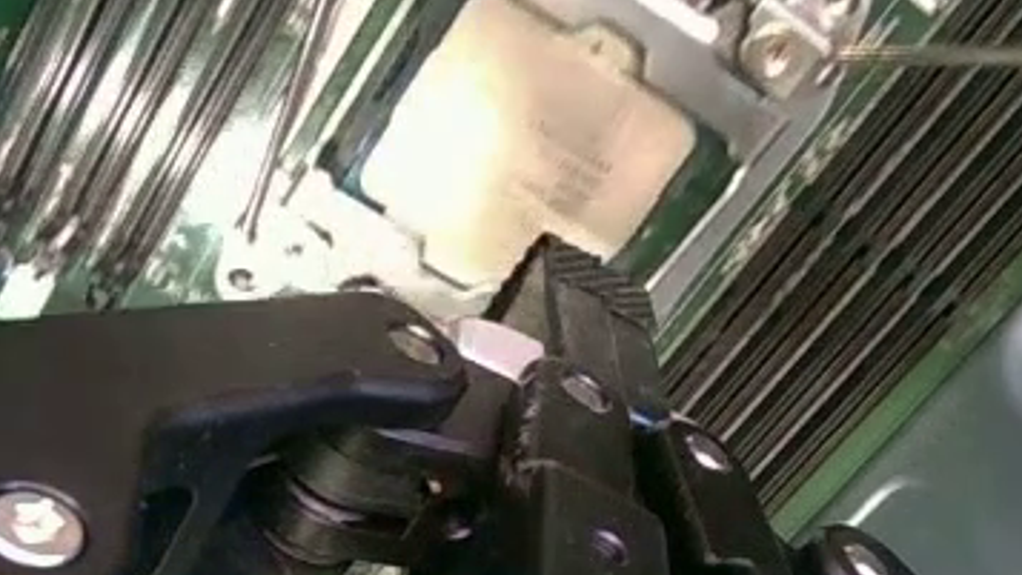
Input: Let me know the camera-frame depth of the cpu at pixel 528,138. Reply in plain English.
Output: From the viewpoint of this photo, the cpu at pixel 528,138 is 0.183 m away.
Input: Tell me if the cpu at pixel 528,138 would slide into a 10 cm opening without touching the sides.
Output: yes
